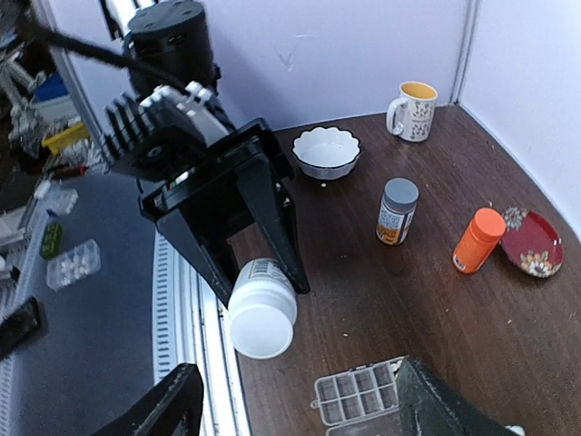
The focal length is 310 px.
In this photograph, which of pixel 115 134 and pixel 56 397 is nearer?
pixel 115 134

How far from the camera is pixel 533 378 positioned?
31.9cm

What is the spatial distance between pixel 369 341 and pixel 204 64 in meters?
0.386

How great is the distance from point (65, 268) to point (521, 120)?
42.23 inches

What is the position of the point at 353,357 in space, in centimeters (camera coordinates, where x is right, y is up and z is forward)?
(8.0, -19.3, 38.6)

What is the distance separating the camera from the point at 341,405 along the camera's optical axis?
1.107 feet

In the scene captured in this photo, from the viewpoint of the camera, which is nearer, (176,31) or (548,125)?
(176,31)

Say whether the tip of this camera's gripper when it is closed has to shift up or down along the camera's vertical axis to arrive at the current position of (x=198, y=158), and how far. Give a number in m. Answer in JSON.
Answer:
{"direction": "up", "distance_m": 0.084}

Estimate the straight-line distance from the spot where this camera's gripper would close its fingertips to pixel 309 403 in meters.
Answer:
0.318

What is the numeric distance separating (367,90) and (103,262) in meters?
0.753

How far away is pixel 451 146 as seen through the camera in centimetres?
65.8

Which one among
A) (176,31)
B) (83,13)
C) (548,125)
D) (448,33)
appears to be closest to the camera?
(176,31)

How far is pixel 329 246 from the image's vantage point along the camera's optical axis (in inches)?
19.94

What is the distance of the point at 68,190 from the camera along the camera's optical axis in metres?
0.637

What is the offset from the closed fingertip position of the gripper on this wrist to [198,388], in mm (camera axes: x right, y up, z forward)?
(-36, -6, 1)

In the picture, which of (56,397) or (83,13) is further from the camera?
(83,13)

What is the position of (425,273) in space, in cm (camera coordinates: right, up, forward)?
(20.8, -9.3, 45.8)

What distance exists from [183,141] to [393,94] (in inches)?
31.87

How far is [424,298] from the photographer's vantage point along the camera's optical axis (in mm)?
431

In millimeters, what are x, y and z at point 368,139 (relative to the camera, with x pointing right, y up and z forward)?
(170, 177, 687)

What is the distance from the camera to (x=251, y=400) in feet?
1.164

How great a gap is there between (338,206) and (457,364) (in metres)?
0.339

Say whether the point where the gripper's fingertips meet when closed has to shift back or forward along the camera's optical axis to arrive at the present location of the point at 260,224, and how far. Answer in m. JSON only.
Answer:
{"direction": "forward", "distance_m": 0.075}

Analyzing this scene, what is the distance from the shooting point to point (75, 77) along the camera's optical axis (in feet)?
1.747

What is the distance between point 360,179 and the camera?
60.3 centimetres

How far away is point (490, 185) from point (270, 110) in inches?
21.90

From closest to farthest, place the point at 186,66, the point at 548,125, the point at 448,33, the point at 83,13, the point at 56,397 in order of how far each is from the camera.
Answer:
1. the point at 186,66
2. the point at 56,397
3. the point at 83,13
4. the point at 548,125
5. the point at 448,33
